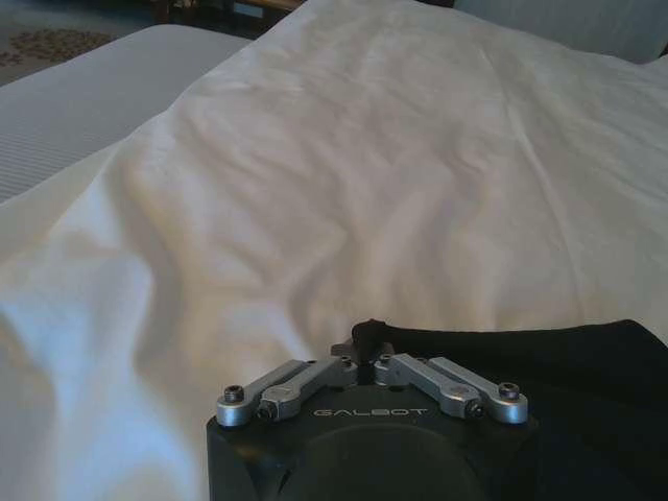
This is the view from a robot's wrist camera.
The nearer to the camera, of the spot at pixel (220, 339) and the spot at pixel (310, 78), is the spot at pixel (220, 339).
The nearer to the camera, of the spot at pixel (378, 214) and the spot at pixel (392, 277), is the spot at pixel (392, 277).
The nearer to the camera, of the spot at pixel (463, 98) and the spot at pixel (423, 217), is the spot at pixel (423, 217).
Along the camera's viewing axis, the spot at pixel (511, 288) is 0.27 meters out.
